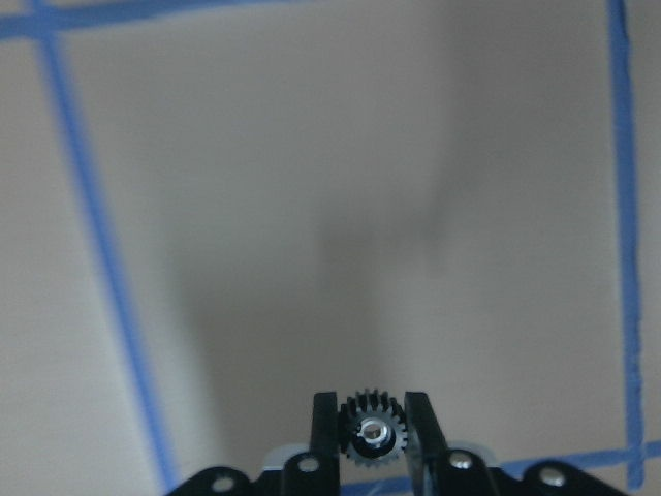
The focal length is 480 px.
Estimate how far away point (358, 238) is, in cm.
23.5
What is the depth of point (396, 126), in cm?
22.3
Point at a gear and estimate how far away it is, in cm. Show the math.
Pixel: (373, 428)
Edges: (370, 391), (375, 465)
Size in pixels = √((375 − 370)² + (465 − 391)²) = 74 px
True size ≈ 2.2 cm
Distance = focal length × true size / size in pixels = 480 × 2.2 / 74 = 14.3 cm
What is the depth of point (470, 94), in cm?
22.1
